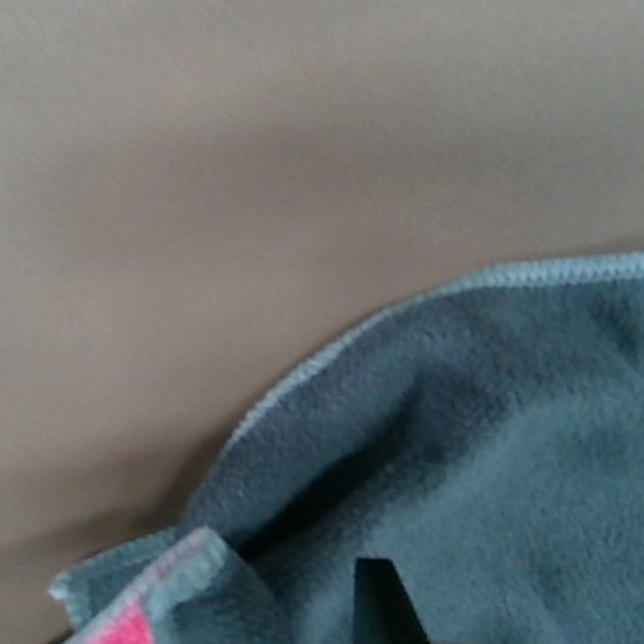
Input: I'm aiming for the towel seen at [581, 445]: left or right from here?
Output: right
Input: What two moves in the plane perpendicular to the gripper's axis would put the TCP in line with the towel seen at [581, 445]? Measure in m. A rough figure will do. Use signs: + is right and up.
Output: 0.10, 0.02
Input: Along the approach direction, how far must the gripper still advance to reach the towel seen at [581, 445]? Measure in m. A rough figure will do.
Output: 0.03
